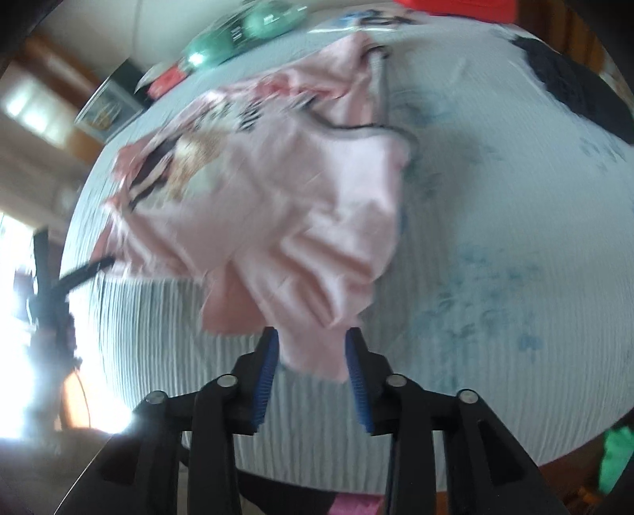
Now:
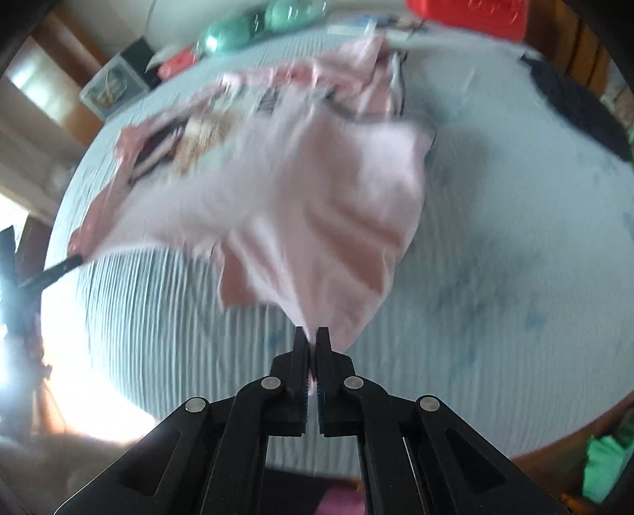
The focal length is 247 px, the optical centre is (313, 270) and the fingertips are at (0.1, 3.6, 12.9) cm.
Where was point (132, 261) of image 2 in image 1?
[135, 287]
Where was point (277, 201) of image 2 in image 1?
[261, 224]
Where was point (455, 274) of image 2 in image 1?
[438, 298]
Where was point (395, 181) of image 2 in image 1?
[371, 199]
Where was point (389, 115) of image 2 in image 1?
[368, 122]
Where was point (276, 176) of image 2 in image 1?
[260, 196]
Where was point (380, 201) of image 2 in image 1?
[355, 222]
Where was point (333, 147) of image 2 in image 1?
[314, 161]
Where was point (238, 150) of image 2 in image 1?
[224, 170]
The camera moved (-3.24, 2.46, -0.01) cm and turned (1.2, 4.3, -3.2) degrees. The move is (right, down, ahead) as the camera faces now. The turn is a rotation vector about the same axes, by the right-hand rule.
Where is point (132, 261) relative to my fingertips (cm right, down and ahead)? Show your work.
Match in image 1: (135, 287)
Lens distortion: too large to triangulate
Estimated depth: about 24.9 cm
Right of the camera: about -22.7 cm
Down from the camera: about -1.1 cm
Offset = (right, down, depth) - fingertips = (-22.7, -1.1, 24.9) - (0.1, 3.6, 12.9) = (-22.8, -4.7, 12.0) cm
Is that point where the fingertips would close? no
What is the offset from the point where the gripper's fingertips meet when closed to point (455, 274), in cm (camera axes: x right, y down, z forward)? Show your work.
Match in image 1: (438, 298)
Lens distortion: too large to triangulate
Estimated depth: about 16.4 cm
Right of the camera: about 10.7 cm
Down from the camera: about 0.3 cm
Offset = (right, down, depth) - fingertips = (10.7, 0.3, 16.4) - (0.1, 3.6, 12.9) = (10.6, -3.3, 3.5) cm
Is that point where the fingertips would close? no
